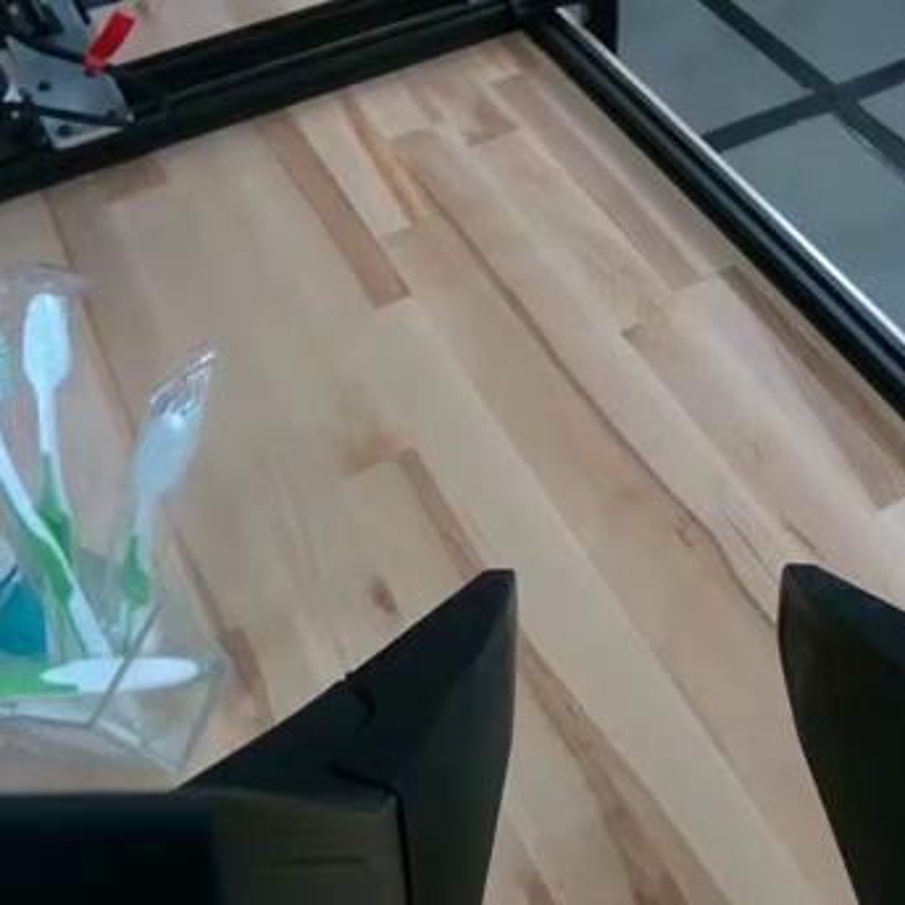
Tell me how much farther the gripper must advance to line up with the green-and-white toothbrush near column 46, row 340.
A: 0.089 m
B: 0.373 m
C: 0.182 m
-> C: 0.182 m
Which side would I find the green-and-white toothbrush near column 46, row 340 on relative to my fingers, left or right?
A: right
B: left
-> B: left
